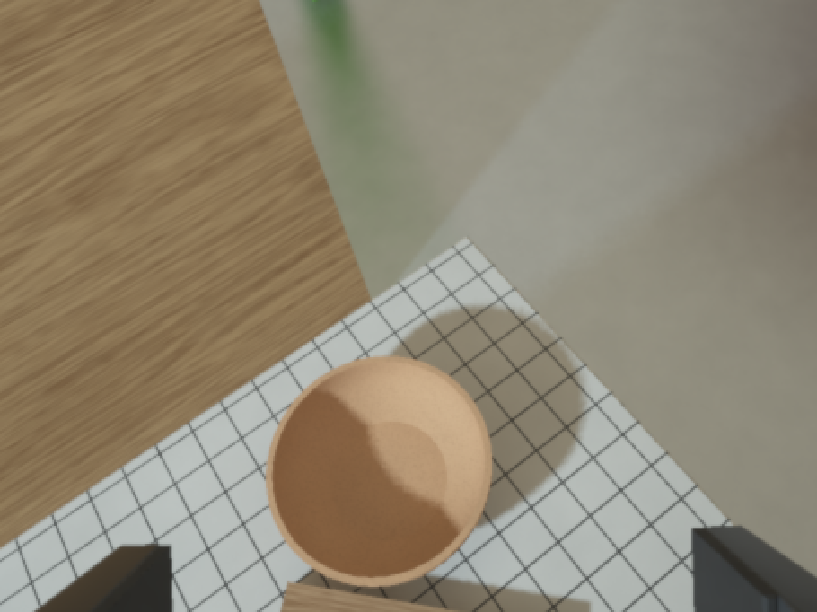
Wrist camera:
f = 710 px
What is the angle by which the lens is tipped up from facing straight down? 29°
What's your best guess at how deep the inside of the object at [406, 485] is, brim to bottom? 1.4 inches
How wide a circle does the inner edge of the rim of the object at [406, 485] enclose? 4.4 inches
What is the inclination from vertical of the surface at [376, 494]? 90°
